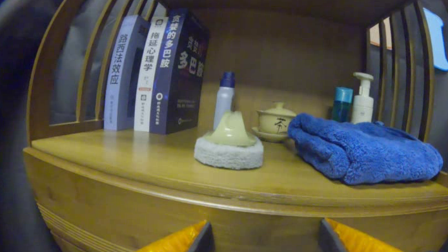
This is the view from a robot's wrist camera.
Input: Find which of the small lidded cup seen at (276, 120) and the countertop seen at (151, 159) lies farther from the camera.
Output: I think the small lidded cup.
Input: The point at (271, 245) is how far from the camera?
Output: Its depth is about 129mm.
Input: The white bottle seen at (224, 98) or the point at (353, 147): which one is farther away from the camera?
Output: The more distant is the white bottle seen at (224, 98).
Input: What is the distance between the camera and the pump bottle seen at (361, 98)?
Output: Roughly 358mm from the viewpoint.
